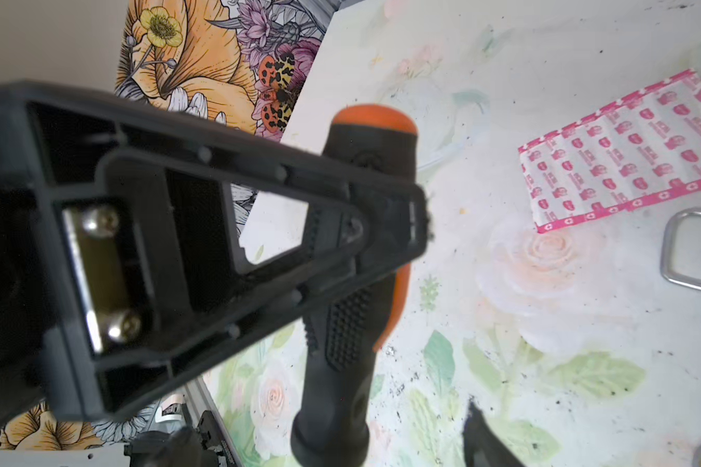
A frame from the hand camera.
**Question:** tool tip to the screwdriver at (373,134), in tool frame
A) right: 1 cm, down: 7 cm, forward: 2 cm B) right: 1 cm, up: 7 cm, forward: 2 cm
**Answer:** B)

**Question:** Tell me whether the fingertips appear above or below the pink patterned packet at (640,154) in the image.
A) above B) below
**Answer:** B)

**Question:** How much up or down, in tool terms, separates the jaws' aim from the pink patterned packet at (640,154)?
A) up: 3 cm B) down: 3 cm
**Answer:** A)

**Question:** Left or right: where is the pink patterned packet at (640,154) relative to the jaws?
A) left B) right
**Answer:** B)

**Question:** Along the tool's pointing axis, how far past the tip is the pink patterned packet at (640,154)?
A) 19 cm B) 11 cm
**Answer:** A)

